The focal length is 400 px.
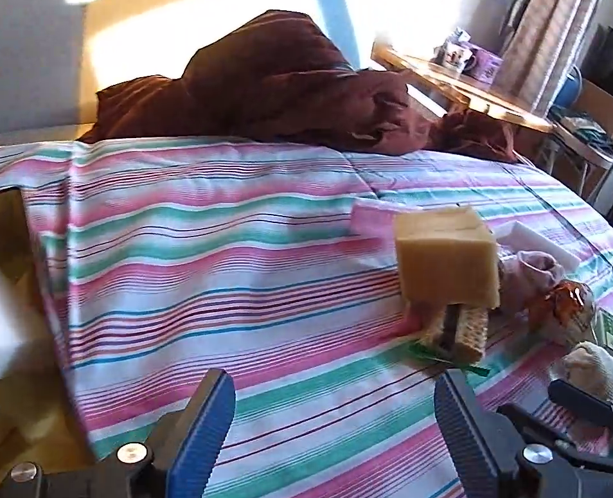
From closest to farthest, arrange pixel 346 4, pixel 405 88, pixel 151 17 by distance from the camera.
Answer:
pixel 405 88 → pixel 151 17 → pixel 346 4

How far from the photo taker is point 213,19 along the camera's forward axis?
78.9 cm

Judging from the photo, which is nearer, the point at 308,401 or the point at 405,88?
the point at 308,401

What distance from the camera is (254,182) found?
38.6 centimetres

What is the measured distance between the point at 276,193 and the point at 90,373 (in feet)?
0.771

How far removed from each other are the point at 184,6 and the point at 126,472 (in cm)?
93.5

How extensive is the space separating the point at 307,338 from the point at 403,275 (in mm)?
87

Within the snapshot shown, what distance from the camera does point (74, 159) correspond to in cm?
35.9

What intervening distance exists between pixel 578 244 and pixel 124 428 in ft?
2.015

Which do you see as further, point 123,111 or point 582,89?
point 582,89

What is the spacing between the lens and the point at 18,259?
23.5 cm

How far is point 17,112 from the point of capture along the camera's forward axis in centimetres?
68.9

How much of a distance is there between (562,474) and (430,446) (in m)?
0.169

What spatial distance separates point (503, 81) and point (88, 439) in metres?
1.792

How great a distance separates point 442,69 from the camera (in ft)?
3.935

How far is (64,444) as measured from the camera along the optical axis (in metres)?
0.157

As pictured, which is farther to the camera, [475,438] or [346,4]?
[346,4]

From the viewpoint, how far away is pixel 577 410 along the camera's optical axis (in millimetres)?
198

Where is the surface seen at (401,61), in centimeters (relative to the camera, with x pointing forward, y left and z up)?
(114.4, -29.5, 60.8)

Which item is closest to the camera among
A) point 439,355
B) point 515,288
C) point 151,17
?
point 439,355

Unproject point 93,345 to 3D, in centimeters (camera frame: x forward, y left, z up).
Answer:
(20.1, 12.4, -5.4)

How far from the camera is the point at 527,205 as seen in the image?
1.797 ft

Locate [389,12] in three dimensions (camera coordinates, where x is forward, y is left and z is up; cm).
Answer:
(110.9, -25.6, 78.0)
